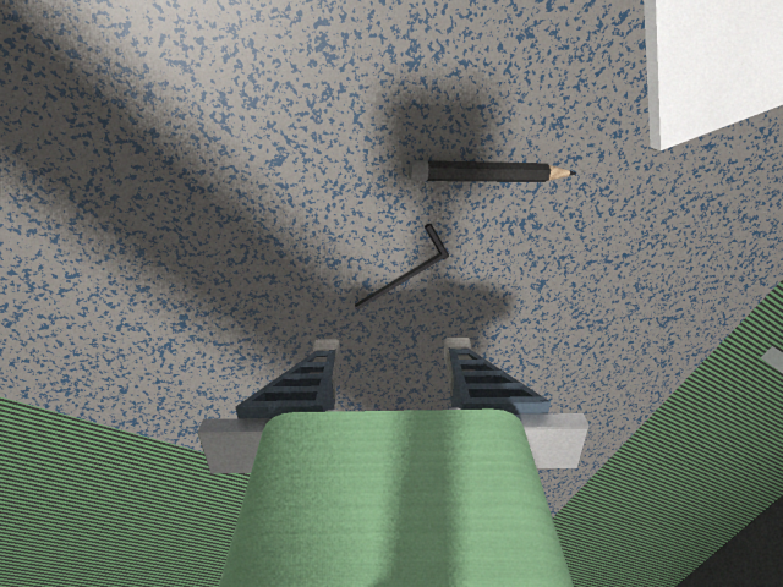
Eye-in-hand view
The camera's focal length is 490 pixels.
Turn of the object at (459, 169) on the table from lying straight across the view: 3 degrees
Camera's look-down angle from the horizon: 60 degrees
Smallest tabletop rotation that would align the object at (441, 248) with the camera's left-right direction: 30 degrees
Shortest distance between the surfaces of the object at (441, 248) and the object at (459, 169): 2.4 cm
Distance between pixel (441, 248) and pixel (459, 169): 4.6 cm
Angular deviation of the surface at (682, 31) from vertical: 90 degrees
